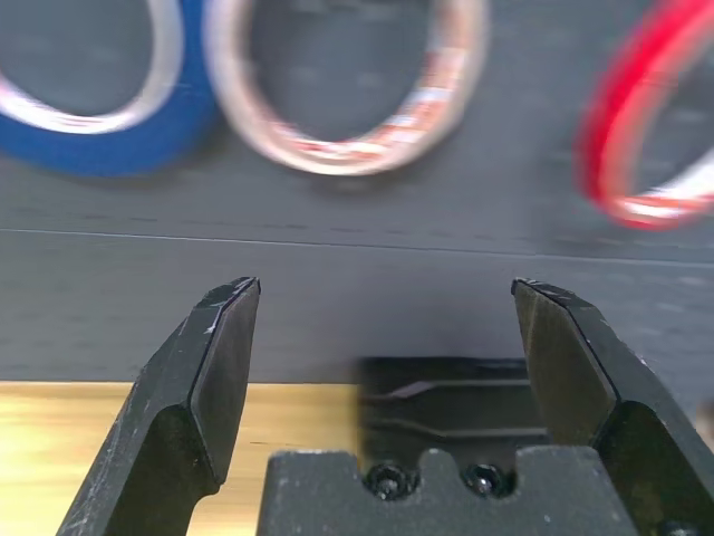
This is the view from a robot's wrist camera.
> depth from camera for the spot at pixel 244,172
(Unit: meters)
0.201 meters.
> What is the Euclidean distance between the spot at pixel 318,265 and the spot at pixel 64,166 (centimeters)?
I get 12.3 centimeters.
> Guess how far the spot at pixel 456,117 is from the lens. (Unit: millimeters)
194 millimeters.
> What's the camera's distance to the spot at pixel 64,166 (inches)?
Close to 7.0 inches.
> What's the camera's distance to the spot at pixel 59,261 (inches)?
Somewhere near 8.8 inches.
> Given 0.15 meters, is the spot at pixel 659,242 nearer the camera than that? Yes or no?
no
